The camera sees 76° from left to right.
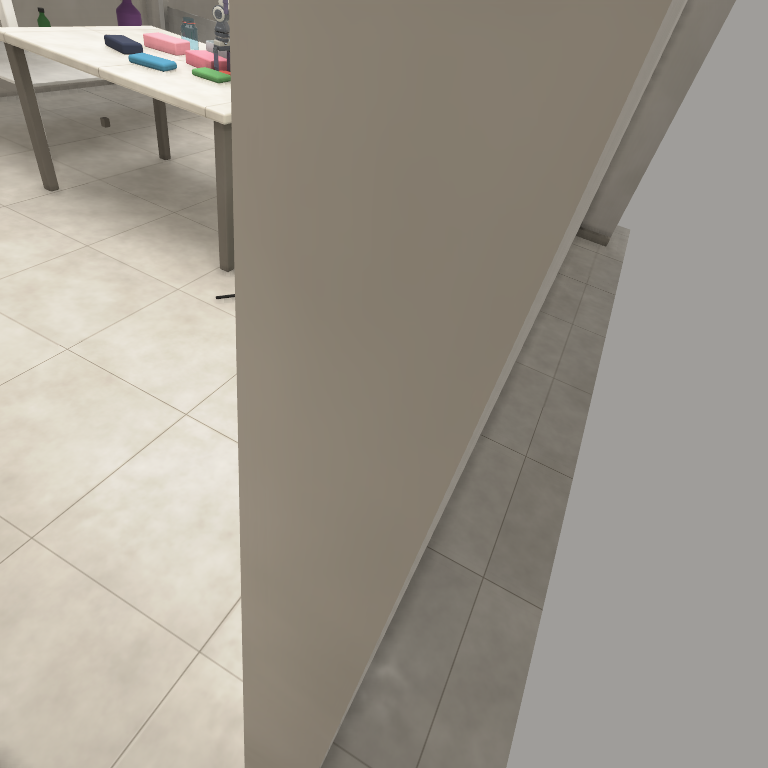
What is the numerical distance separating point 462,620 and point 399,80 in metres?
1.549

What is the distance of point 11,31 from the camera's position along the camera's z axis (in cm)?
234.9

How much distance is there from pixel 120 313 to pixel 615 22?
2.421 metres

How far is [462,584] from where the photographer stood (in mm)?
1523

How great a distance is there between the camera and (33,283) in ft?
7.252

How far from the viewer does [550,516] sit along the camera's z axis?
178.3 centimetres

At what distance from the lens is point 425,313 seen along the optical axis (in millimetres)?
149

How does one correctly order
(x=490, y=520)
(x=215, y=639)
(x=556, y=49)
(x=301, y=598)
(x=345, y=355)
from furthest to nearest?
1. (x=490, y=520)
2. (x=215, y=639)
3. (x=301, y=598)
4. (x=345, y=355)
5. (x=556, y=49)

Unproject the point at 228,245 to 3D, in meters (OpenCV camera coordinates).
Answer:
(-0.790, -0.703, 2.470)

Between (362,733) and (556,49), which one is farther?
(362,733)

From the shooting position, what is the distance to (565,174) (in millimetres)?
111

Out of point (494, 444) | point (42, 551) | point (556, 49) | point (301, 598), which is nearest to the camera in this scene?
point (556, 49)

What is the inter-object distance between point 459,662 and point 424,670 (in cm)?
10.5

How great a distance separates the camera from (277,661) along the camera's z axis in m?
0.392

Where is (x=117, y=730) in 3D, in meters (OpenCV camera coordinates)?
(-0.606, 0.788, 1.106)

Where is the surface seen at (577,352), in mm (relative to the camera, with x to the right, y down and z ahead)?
(1047, -171, 2633)

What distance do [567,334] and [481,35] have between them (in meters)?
2.844

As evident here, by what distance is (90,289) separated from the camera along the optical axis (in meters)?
2.255

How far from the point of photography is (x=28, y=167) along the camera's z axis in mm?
3024

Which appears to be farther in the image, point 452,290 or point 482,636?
point 482,636

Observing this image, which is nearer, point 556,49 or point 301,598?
point 556,49

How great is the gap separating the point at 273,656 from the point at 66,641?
116.6 centimetres

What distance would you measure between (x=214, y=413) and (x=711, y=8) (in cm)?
368.0
